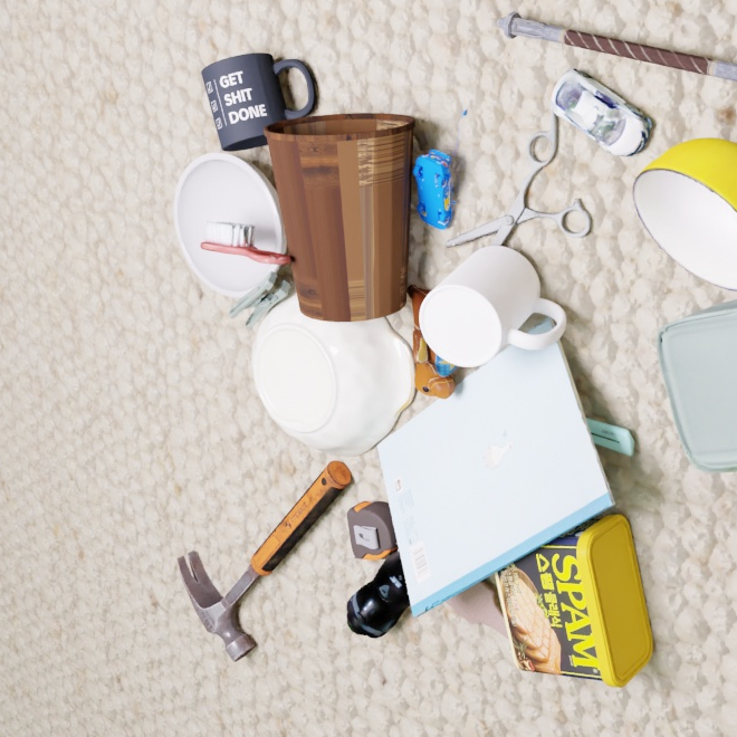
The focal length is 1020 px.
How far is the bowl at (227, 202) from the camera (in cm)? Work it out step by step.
Endpoints: (228, 153), (228, 297)
Actual span: about 14.9 cm
Span in the image = 297 - 153 = 144 px
Depth = focal length * actual span / span in the image = 1020 * 14.9 / 144 = 105.5 cm
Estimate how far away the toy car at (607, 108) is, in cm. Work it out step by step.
Endpoints: (556, 83), (645, 146)
Actual span: about 8.6 cm
Span in the image = sqrt((645 - 556)^2 + (146 - 83)^2) = 109 px
Depth = focal length * actual span / span in the image = 1020 * 8.6 / 109 = 80.5 cm
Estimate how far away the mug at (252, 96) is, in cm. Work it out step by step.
Endpoints: (206, 95), (317, 95)
Actual span: about 10.7 cm
Span in the image = 317 - 206 = 111 px
Depth = focal length * actual span / span in the image = 1020 * 10.7 / 111 = 98.3 cm
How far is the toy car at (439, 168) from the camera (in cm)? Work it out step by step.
Endpoints: (463, 107), (447, 228)
Actual span: about 10.9 cm
Span in the image = sqrt((463 - 447)^2 + (228 - 107)^2) = 122 px
Depth = focal length * actual span / span in the image = 1020 * 10.9 / 122 = 91.1 cm
